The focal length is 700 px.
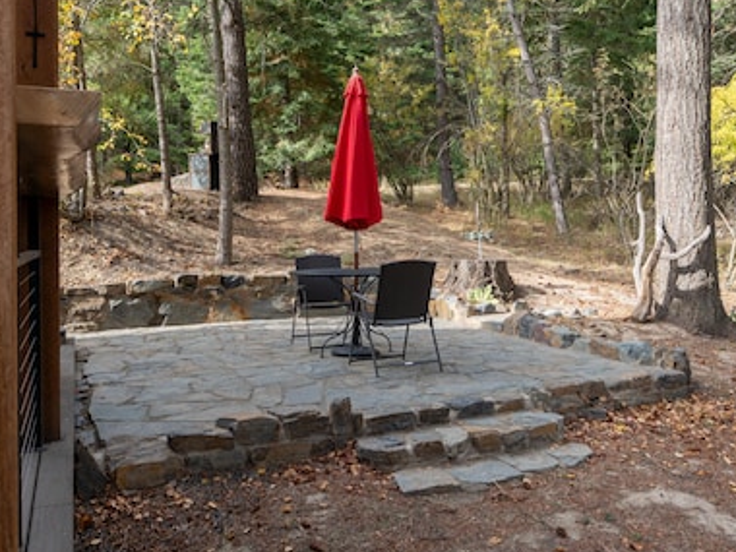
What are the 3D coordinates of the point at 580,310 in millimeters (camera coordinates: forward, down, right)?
(8147, 402, 2494)

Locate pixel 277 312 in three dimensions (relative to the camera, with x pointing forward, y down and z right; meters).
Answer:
(9.06, 0.46, -1.15)

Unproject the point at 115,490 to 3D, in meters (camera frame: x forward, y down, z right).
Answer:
(3.37, 1.00, -1.18)

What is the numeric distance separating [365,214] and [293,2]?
32.6 ft

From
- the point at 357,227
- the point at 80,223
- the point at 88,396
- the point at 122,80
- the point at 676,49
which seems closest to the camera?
the point at 88,396

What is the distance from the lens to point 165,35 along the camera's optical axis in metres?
11.4

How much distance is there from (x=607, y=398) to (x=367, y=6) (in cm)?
1482

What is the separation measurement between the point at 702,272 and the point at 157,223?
7.90m

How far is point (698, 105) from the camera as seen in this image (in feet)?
22.7

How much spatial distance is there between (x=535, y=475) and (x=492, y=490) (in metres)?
0.33

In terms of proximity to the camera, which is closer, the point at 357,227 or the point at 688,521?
the point at 688,521

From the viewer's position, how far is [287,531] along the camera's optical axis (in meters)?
3.13

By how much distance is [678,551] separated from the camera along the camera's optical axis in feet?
9.96

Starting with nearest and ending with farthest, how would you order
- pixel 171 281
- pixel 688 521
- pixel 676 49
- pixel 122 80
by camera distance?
1. pixel 688 521
2. pixel 676 49
3. pixel 171 281
4. pixel 122 80

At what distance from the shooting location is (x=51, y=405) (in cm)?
345

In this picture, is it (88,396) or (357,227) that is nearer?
(88,396)

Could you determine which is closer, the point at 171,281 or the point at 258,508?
the point at 258,508

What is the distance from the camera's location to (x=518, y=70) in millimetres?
14515

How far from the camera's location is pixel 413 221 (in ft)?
47.1

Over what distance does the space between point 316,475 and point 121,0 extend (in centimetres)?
959

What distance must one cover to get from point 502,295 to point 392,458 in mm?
5264

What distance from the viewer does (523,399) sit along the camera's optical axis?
177 inches

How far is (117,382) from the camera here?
4927 mm
